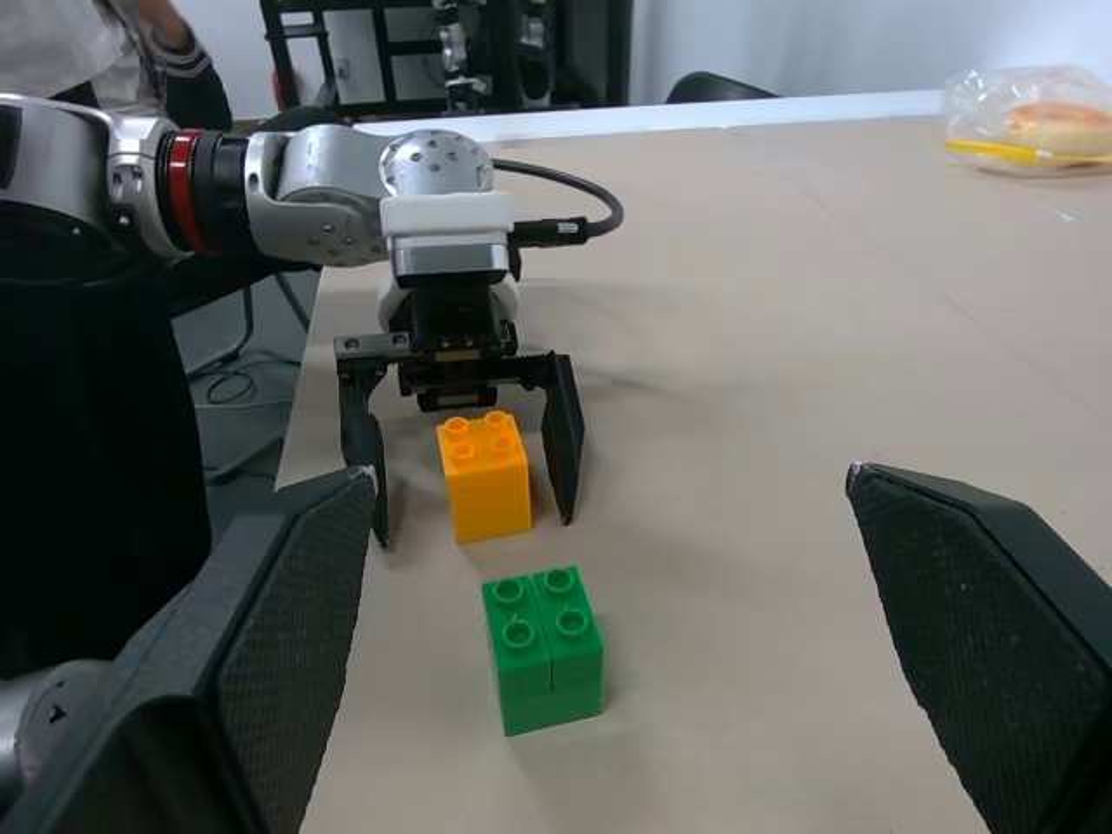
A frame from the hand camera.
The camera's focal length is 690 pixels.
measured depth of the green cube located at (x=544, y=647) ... 18 centimeters.
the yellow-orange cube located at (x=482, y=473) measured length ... 5 centimeters.
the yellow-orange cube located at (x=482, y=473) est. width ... 3 centimeters.
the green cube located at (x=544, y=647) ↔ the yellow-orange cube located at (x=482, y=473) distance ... 8 centimeters.
